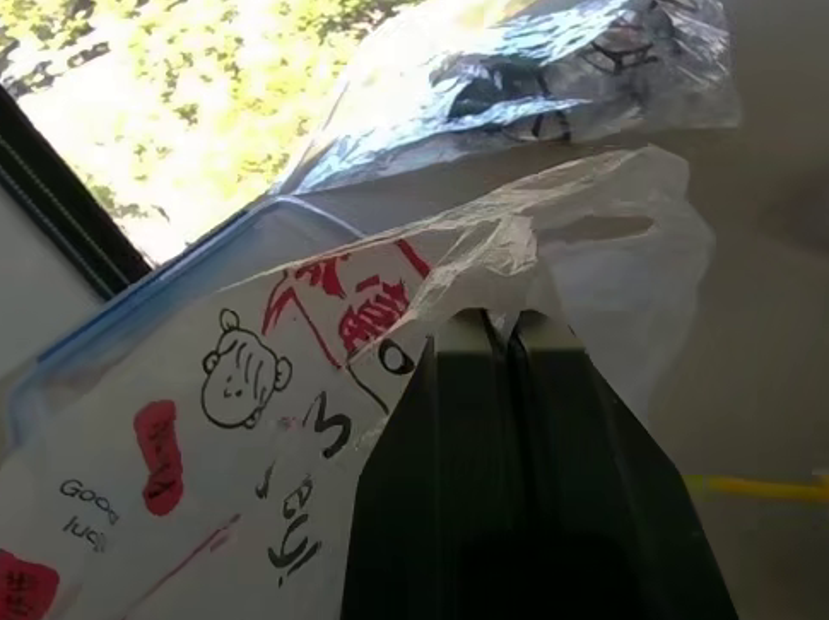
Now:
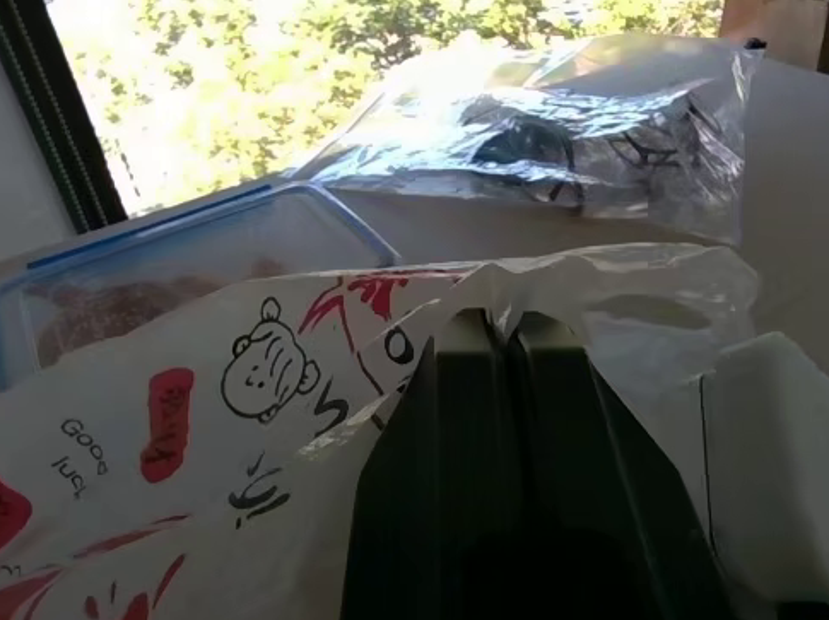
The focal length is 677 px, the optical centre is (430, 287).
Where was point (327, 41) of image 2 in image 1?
[315, 40]
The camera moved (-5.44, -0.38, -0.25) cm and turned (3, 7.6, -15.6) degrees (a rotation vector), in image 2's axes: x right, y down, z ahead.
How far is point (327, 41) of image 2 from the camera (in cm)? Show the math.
Match in image 1: (315, 40)
Lens distortion: small
With the camera's turn undone = (315, 40) rotated by (-3, -7.6, 15.6) degrees = (292, 40)
Disparity in x = 292 − 327 = -35 px
Pixels from centre = 292 − 430 = -138 px
Depth = (focal length × move right − pixels from centre × move ahead) ÷ disparity = (677 × (-5.44) − (-138) × (-0.25)) ÷ (-35) = (-3682.88 − 34.5) ÷ (-35) = -3717.38 ÷ (-35) = 106.2 cm
